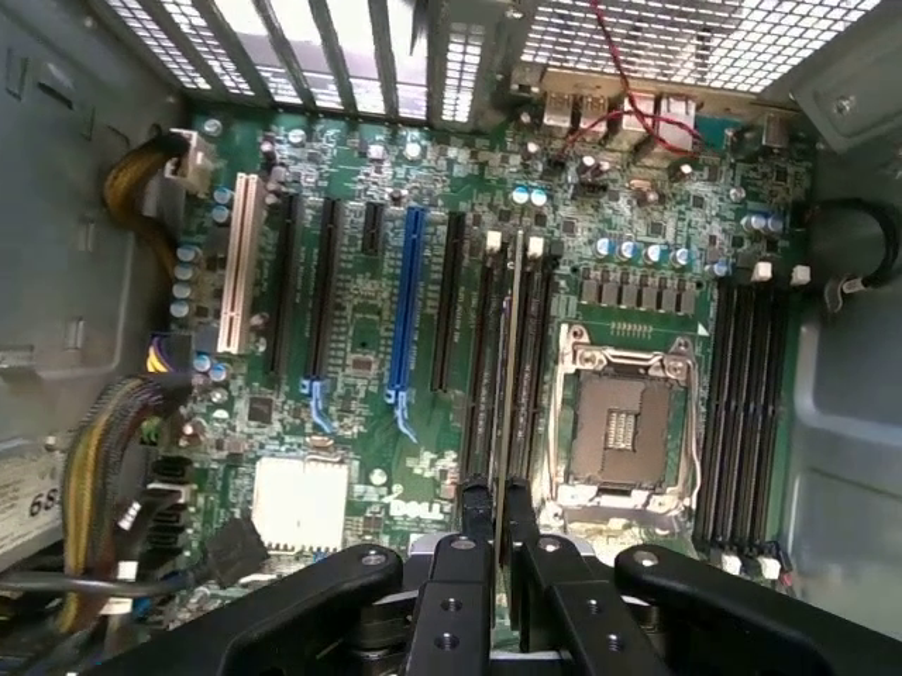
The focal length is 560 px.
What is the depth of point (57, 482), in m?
0.21
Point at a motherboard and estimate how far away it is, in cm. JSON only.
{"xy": [415, 310], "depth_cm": 27.7}
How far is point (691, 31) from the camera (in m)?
0.21
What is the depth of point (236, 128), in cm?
27.5
